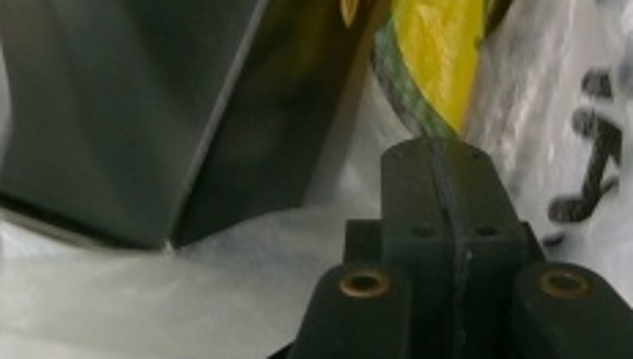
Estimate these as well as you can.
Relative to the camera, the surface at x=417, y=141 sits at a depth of 11.5 centimeters.
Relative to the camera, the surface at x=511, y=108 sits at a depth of 12.7 centimeters.
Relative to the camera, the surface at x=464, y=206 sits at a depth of 8.4 centimeters.
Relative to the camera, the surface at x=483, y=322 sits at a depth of 7.7 centimeters.
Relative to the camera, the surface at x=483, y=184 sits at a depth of 9.0 centimeters.
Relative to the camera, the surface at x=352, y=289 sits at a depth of 7.2 centimeters.
